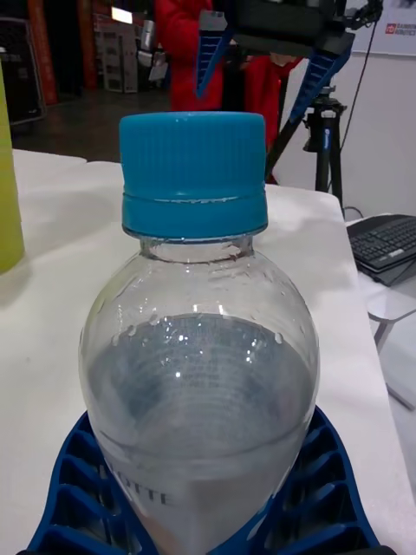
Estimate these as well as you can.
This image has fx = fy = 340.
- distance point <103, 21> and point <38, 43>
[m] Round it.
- Somewhere around 1.1m.
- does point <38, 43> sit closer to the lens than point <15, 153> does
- no
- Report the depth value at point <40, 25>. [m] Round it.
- Around 4.0m.
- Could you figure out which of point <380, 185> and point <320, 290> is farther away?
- It's point <380, 185>.
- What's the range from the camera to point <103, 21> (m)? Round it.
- 4.6m.
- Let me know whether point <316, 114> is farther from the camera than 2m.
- no
